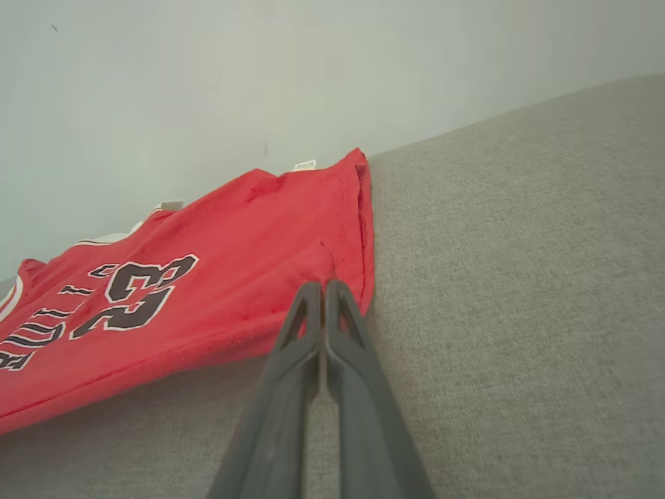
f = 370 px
> what depth is the surface at (27, 28) at
Tell me briefly.
Looks like 48.9cm.
> what depth is the surface at (64, 389) at
Tell me briefly.
Looks like 17.6cm.
> what depth is the surface at (387, 345) at
Tell me briefly.
Looks like 17.8cm.
> what depth is the surface at (419, 267) at
Tell me briefly.
Looks like 21.4cm.
> what depth is the surface at (406, 141) at
Tell me briefly.
Looks like 53.6cm.
> what depth is the surface at (553, 221) at
Tell me briefly.
Looks like 20.9cm.
> Tell me the distance from the viewpoint to the surface at (243, 17). Tell me briefly.
About 47.1cm from the camera.
